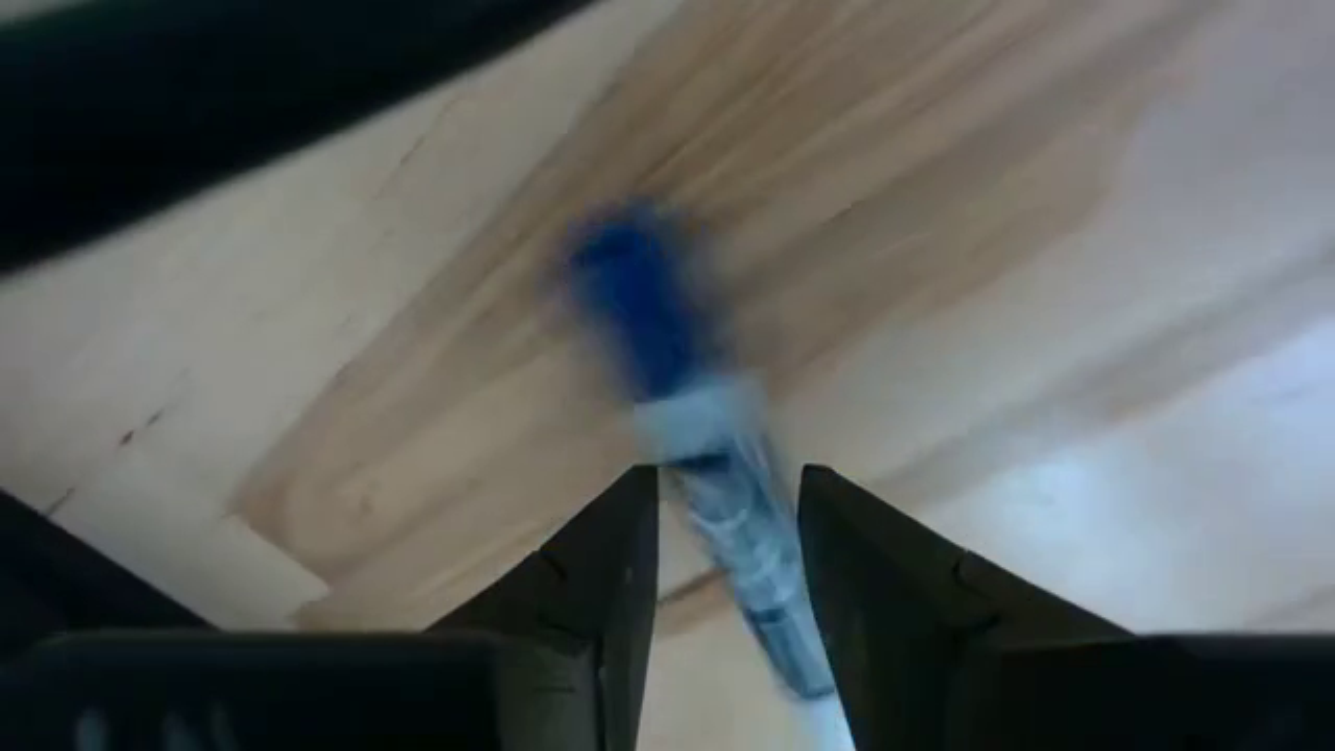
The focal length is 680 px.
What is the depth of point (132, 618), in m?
0.138
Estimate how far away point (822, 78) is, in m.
0.094
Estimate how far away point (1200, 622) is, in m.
0.151
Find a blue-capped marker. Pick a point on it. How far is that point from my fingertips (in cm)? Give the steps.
Where the fingertips would meet: pixel (734, 500), depth ≈ 11.0 cm
Blue-capped marker: pixel (699, 478), depth ≈ 11.7 cm
Ahead = object depth − fingertip depth = 11.7 − 11.0 = 0.7 cm
Right of the fingertips ≈ -0.5 cm
Down from the fingertips ≈ -0.2 cm
Total distance = √(ahead² + right² + down²) = √(0.7² + (-0.5)² + (-0.2)²) = 0.9 cm
